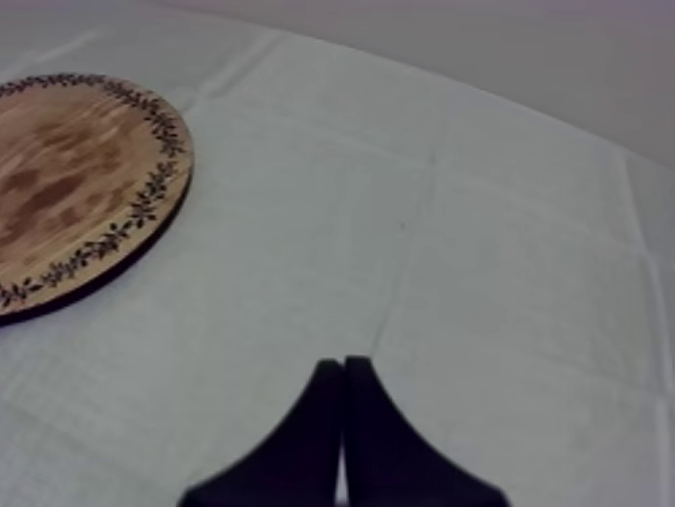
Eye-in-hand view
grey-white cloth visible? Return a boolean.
true
